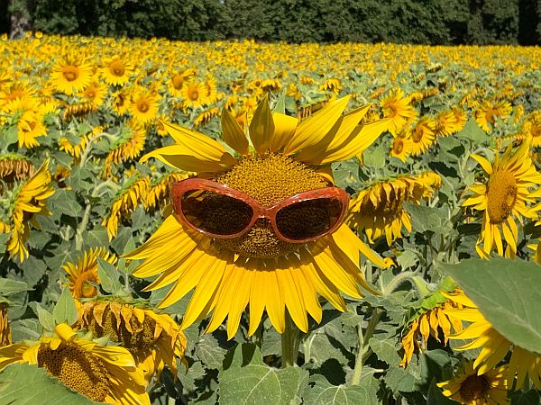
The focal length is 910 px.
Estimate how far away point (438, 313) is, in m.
0.850
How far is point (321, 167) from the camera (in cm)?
78.4
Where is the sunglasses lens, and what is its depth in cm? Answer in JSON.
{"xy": [215, 212], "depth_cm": 75.8}
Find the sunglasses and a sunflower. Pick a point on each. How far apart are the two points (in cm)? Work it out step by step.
Sunglasses: at (246, 211), depth ≈ 74.5 cm
Sunflower: at (259, 247), depth ≈ 76.1 cm
Difference in the image plane ≈ 3.2 cm
Depth difference = 76.1 - 74.5 = 1.6 cm
Distance = √(difference in the image plane² + depth difference²) = √(3.2² + 1.6²) = 3.6 cm
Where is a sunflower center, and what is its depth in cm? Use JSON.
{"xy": [269, 193], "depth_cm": 74.5}
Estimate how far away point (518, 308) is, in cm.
47.5
